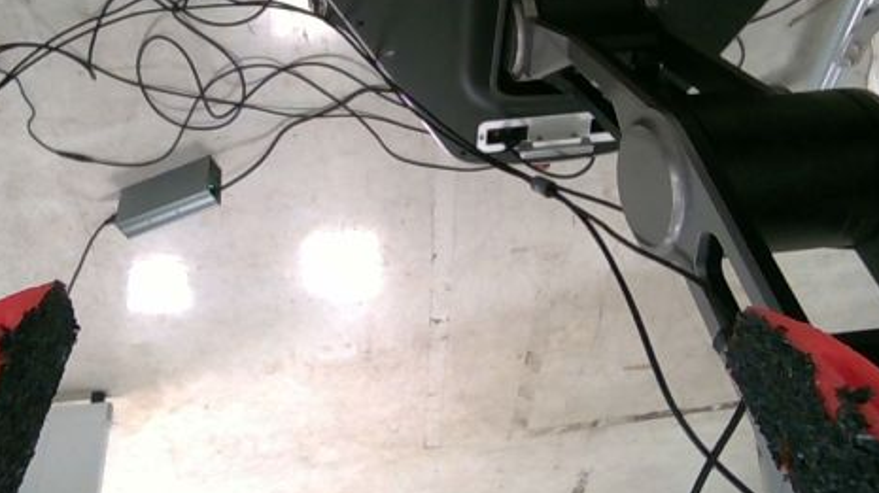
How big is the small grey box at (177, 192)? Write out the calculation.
Physical span ~ 21.8 cm
Endpoints: (116, 216), (220, 177)
Span in pixels = sqrt((220 - 116)**2 + (216 - 177)**2) = 111 px
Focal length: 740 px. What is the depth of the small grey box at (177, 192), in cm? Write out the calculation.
Distance = focal length * physical span / span in pixels = 740 * 21.8 / 111 = 145.3 cm
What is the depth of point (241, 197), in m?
1.53
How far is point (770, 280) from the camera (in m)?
0.44
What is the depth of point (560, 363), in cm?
206.4
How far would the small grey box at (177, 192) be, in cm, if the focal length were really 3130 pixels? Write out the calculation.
Distance = focal length * physical span / span in pixels = 3130 * 21.8 / 111 = 614.7 cm
